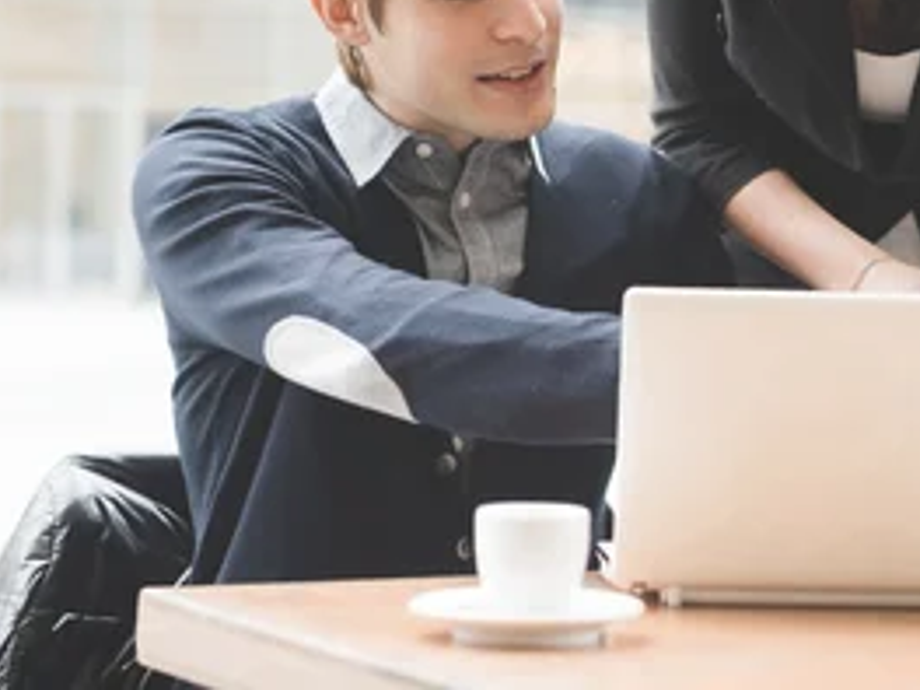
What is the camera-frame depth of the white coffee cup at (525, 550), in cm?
143.0
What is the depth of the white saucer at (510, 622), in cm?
139.6
